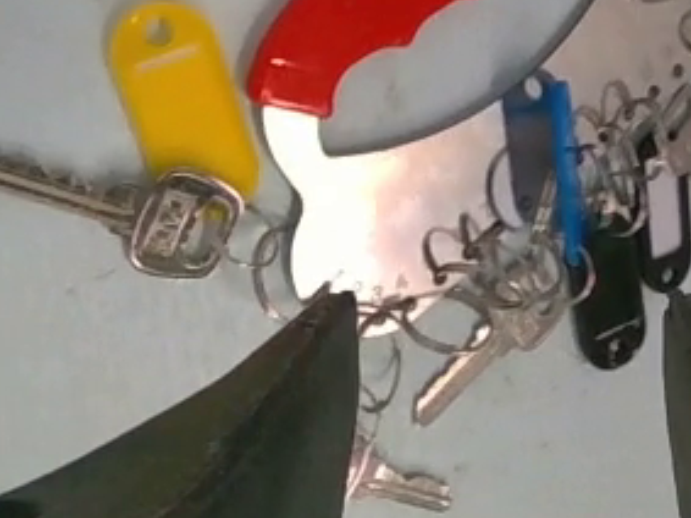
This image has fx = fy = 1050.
Quick one: point column 579, row 260 nearer the lens than point column 1, row 69?
No.
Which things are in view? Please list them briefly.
Keys, metal rings, coloured tags, a red-handled metal holder and dark gripper jaws.
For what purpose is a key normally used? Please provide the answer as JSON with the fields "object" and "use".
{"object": "key", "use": "opening and closing locks"}
what depth is the point seen at column 181, row 96 at
In inches, please. Leave out the unit.
8.9
Where along the depth axis is the keys seen at column 555, row 255, counting from the camera (inches)? Leave out the unit.
11.1
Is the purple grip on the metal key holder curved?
The grip is curved, but it is red, not purple.
How much distance lies between the keys seen at column 555, row 255 and the point seen at column 181, row 96, point to point (inches)? Leave out the unit.
4.4
